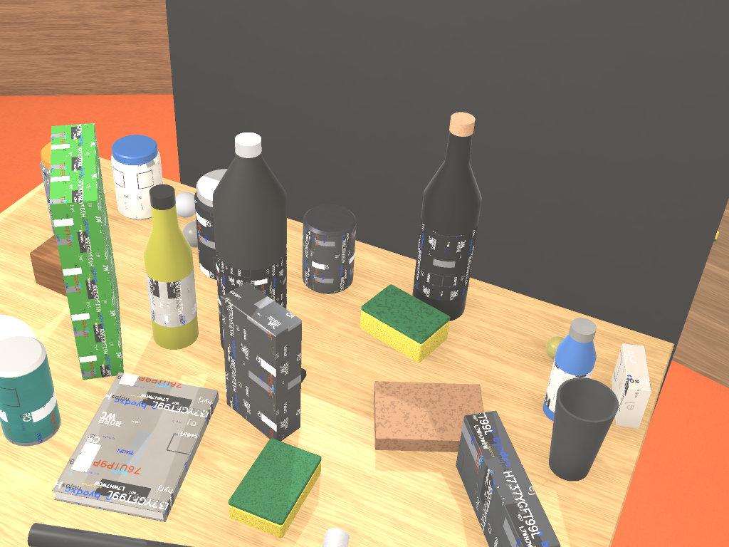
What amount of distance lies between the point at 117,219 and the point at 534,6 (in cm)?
71.1

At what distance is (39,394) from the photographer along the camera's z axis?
1.08 metres

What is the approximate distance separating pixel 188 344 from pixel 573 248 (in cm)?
71.6

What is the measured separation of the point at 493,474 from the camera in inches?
39.88

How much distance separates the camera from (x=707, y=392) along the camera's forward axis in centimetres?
257.5

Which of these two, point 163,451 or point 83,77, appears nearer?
point 163,451

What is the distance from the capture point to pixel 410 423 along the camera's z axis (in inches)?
45.34

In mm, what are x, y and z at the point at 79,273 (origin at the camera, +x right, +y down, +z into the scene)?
(-329, 0, 1104)

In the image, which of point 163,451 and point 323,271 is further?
point 323,271

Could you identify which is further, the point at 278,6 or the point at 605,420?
the point at 278,6

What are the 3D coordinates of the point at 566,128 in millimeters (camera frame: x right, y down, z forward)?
(321, -230, 1521)

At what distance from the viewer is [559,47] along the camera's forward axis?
144.9 cm

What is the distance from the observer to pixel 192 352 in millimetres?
1257

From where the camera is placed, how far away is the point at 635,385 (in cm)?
115.7

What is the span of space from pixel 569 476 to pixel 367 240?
31.97 inches

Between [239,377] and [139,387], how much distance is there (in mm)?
139

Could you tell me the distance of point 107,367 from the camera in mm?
1205
